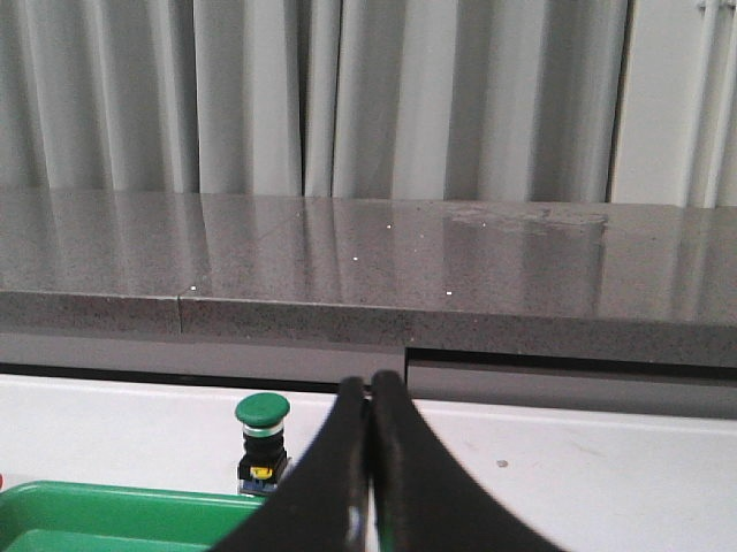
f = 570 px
please estimate depth for the green tray
Answer in a sentence. I'd say 0.390 m.
Do you know how wide the green button is? Tell me briefly. 0.037 m, roughly.
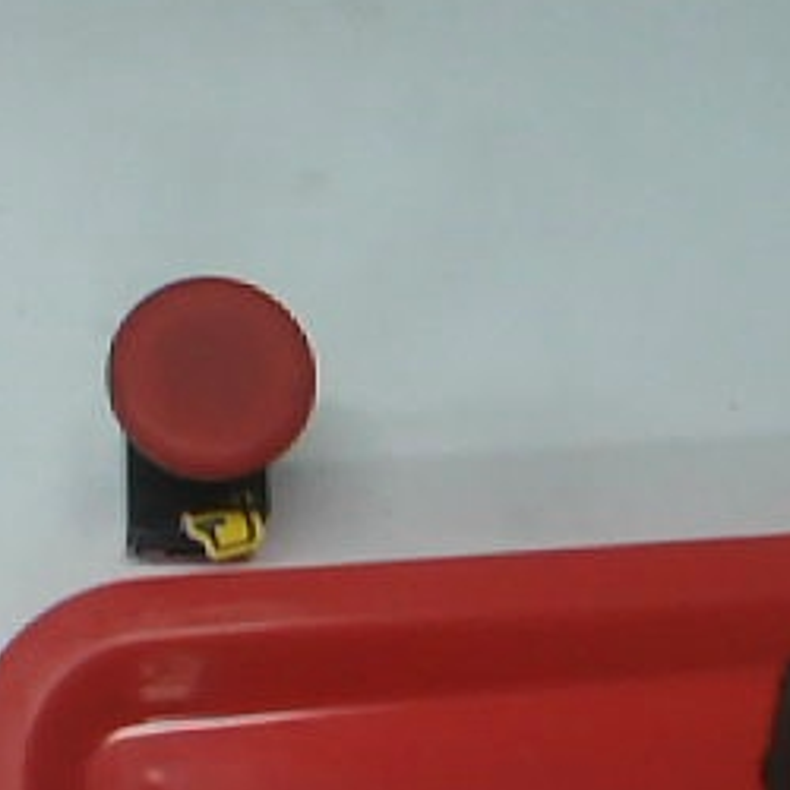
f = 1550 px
please estimate depth for the red button
Answer in a sentence. I'd say 0.283 m.
Do you know how wide the red button is? Tell me briefly. 0.038 m, roughly.
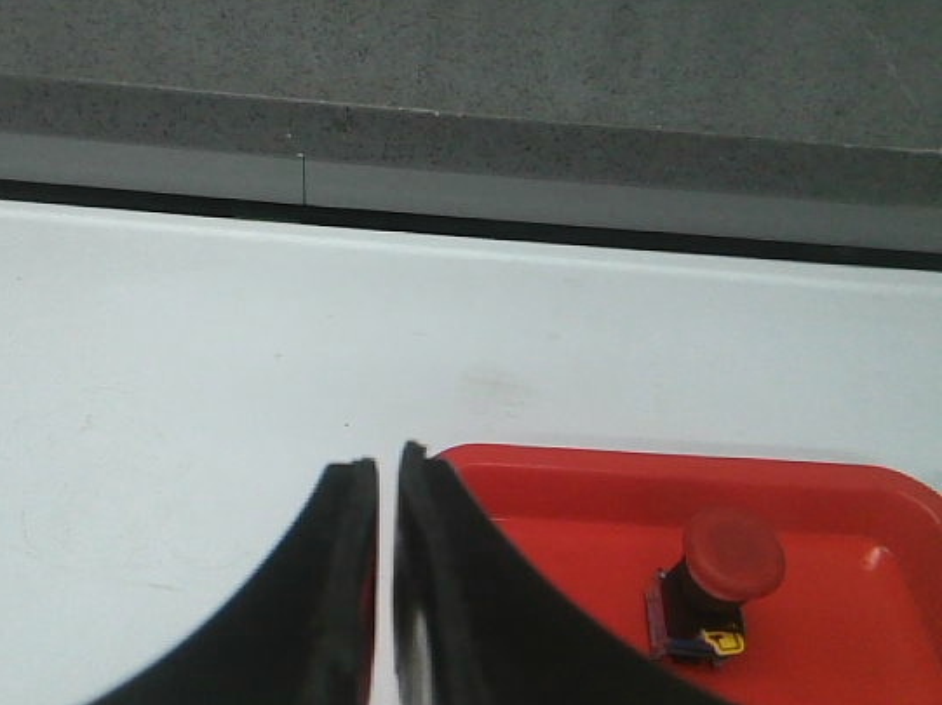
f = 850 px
please estimate depth for the round dark red cap
Answer in a sentence. I'd say 0.331 m.
Do you know how wide the round dark red cap is? Tell me briefly. 0.037 m, roughly.
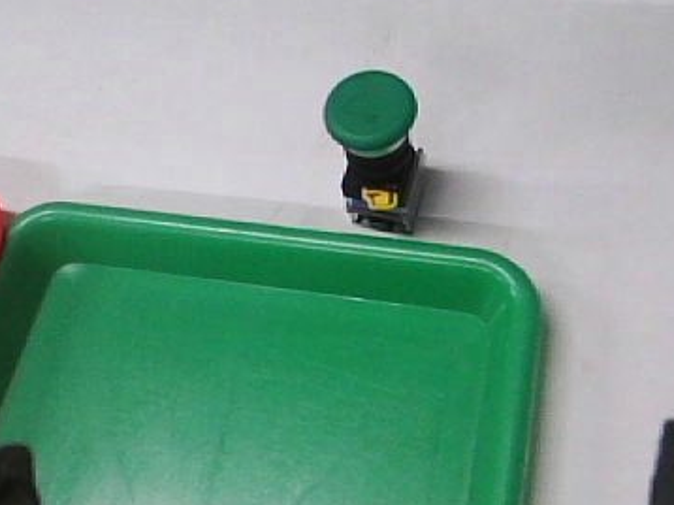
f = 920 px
please estimate depth for the green button
Answer in a sentence. I'd say 0.373 m.
